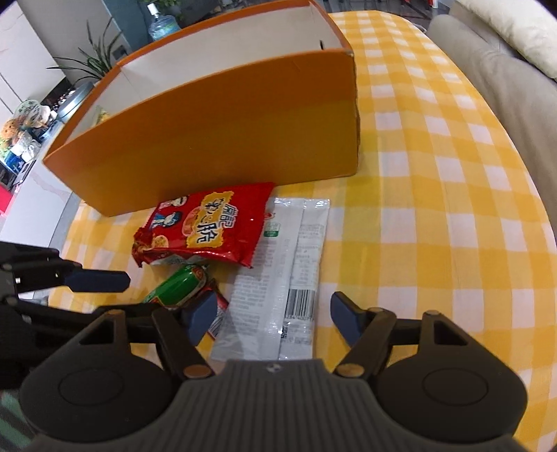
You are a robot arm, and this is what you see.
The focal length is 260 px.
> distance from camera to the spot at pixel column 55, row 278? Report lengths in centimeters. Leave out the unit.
13
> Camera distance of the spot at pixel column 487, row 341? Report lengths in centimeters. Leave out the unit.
12
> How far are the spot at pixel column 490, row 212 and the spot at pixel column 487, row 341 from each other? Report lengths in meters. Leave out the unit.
0.11
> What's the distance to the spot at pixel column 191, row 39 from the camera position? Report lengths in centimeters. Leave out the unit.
26
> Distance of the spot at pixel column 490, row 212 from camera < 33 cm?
yes
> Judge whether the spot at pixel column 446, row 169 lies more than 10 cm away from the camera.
yes
